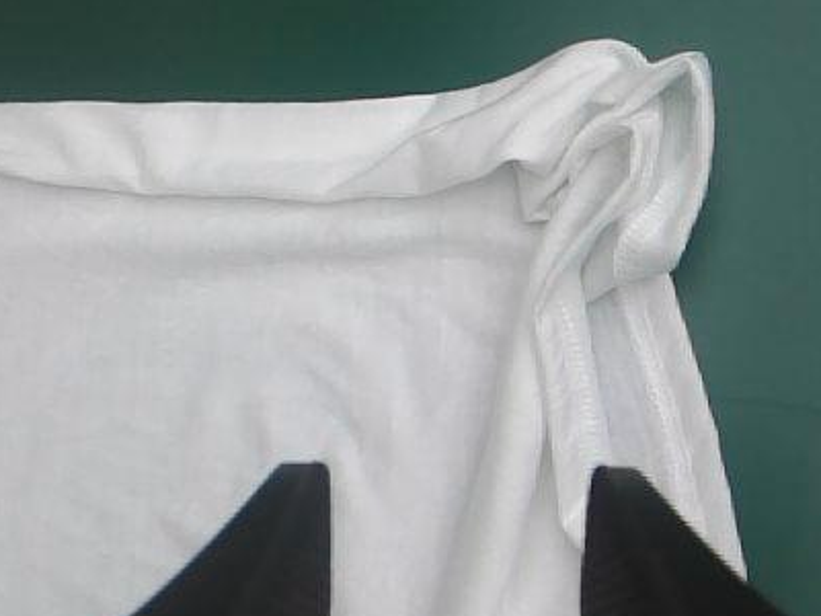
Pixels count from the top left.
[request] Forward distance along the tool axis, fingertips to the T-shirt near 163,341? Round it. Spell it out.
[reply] Ten inches.
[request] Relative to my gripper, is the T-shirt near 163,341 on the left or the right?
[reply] Left.
